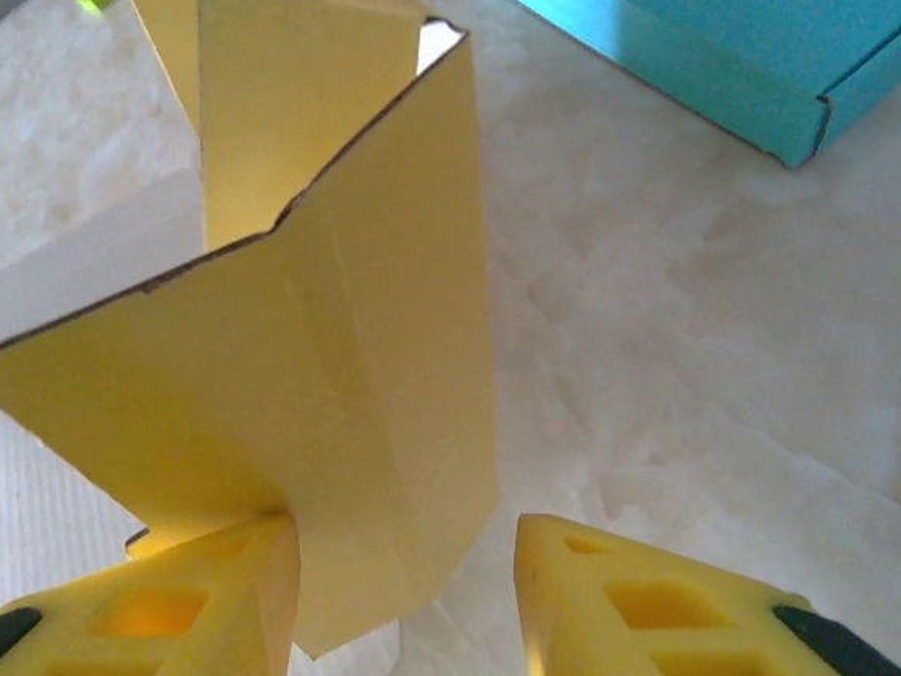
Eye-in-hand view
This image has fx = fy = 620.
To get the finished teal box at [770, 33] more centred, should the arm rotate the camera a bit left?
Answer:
no
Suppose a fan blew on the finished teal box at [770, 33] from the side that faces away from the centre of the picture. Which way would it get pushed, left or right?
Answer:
left
